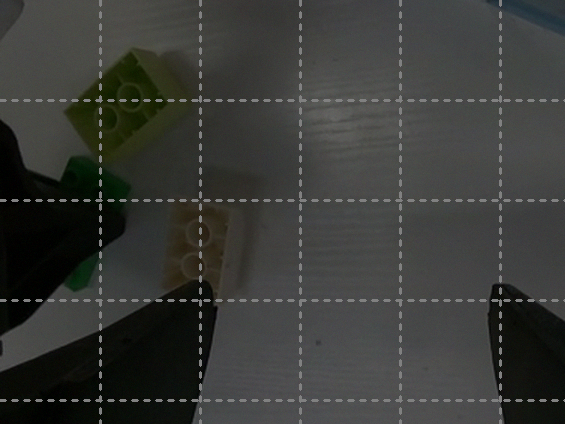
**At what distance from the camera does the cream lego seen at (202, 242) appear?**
Around 11.1 inches.

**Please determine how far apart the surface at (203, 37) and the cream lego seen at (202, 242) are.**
Around 3.8 inches.

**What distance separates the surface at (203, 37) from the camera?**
Around 11.3 inches.

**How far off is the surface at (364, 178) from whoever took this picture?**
Around 10.7 inches.

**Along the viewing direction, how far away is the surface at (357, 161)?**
Around 10.7 inches.

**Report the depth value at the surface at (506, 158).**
Around 9.8 inches.

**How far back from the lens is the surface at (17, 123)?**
Around 13.0 inches.

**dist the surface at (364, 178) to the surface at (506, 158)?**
Around 2.5 inches.

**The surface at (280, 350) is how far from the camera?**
Around 11.7 inches.

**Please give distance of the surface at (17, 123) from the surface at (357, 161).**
Around 7.1 inches.

